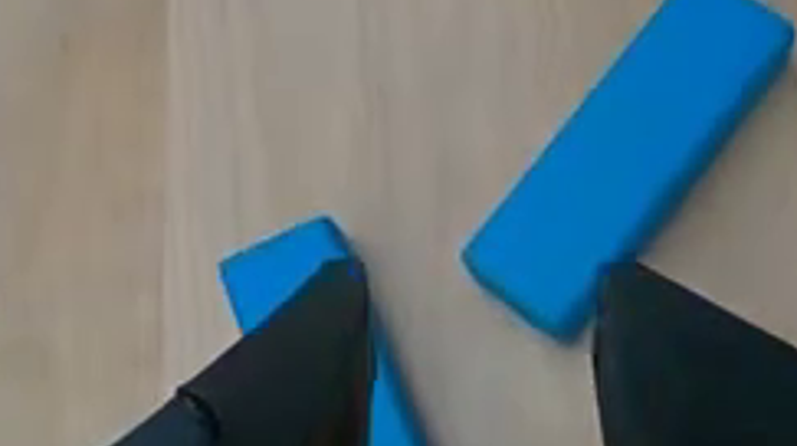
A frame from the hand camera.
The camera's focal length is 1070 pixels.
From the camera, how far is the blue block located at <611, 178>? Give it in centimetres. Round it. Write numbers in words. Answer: twenty centimetres
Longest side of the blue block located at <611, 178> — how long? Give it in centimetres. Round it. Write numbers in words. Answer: eight centimetres
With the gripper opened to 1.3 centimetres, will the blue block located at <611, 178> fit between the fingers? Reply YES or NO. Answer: NO
